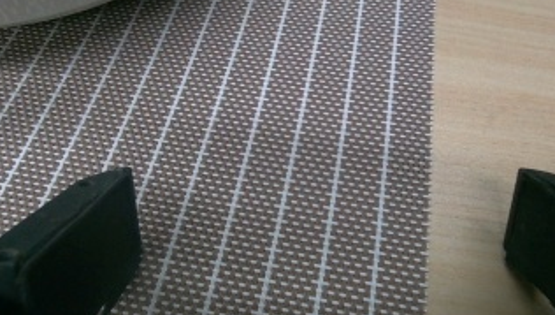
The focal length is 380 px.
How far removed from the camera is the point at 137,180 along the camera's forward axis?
4.20 inches

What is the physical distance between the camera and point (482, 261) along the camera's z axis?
0.311 ft

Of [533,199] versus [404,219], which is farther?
[404,219]

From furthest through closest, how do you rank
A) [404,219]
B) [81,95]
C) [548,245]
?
[81,95] > [404,219] > [548,245]

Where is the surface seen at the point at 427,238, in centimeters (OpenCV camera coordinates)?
(3.9, 2.1, 9.8)

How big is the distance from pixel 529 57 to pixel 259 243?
10.6 centimetres

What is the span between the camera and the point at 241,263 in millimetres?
96

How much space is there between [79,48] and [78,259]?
0.296ft

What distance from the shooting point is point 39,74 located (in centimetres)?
12.4

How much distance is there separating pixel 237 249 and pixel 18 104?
0.272ft

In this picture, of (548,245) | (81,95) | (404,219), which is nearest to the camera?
(548,245)

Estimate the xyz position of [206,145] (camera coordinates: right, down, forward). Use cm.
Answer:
(-2.0, -0.4, 11.1)

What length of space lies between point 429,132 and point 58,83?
11.6cm

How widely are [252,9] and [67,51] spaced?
6.3cm

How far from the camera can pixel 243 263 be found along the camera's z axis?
0.315 ft

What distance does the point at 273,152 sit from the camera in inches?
4.29

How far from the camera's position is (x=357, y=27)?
12.9 cm

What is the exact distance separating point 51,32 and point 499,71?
149 millimetres

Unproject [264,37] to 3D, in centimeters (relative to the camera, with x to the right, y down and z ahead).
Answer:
(-0.4, -4.0, 12.8)

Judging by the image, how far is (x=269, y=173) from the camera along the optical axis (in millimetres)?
106

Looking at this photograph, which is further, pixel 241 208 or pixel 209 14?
pixel 209 14

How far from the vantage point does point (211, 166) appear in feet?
0.35

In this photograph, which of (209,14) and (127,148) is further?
(209,14)
